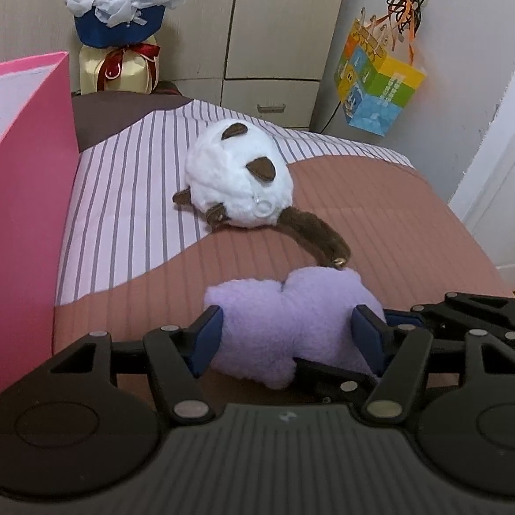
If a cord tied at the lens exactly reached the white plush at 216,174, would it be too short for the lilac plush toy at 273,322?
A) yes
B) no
B

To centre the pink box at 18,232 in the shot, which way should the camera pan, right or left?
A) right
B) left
B

